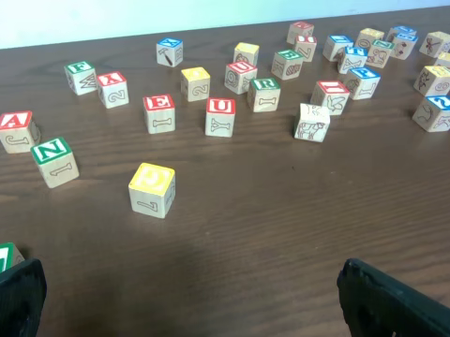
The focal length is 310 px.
Input: For this frame, decide whether the end effector is aligned with the yellow block to within 0.03 metres.
Options: Yes | No
Output: No
